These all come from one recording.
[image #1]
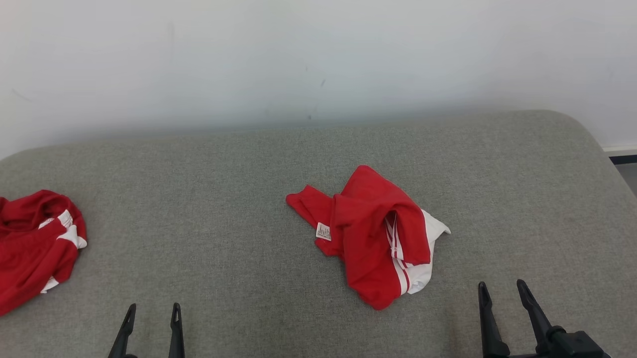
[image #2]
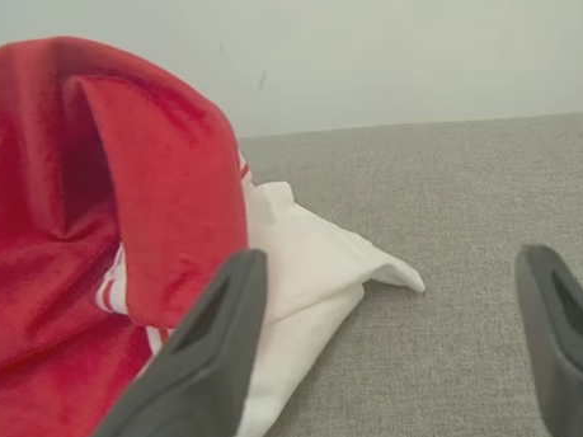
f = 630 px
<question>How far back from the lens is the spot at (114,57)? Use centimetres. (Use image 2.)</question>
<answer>22.1 cm.</answer>
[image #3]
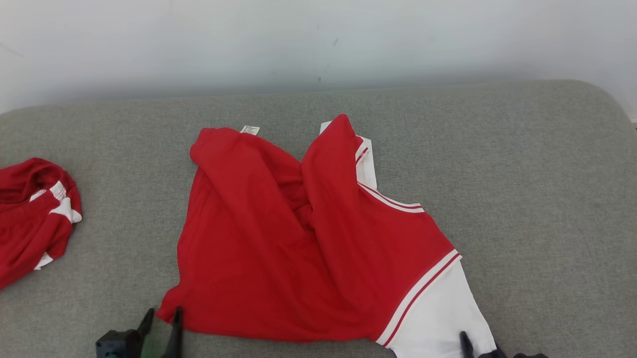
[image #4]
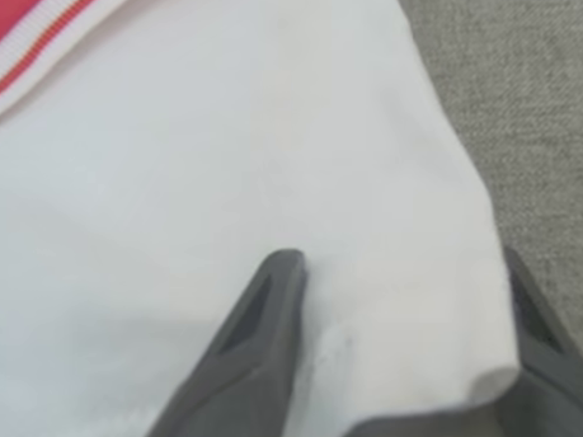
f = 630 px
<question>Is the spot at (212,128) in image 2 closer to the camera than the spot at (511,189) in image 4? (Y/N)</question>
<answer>N.</answer>
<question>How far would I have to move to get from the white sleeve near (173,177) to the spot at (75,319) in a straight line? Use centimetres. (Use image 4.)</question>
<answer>3.1 cm.</answer>
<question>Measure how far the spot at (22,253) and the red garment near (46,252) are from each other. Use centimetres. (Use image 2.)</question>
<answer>0.7 cm.</answer>
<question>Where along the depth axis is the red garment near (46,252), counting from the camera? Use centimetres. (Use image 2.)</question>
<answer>23.1 cm.</answer>
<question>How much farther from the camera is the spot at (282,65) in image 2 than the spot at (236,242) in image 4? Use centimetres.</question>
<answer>52.0 cm.</answer>
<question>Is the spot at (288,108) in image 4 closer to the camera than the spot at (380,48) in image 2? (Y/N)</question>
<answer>Y.</answer>
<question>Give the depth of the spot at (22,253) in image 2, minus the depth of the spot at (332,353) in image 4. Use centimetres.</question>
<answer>13.4 cm.</answer>
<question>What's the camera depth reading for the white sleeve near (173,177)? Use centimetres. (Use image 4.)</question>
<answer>12.3 cm.</answer>
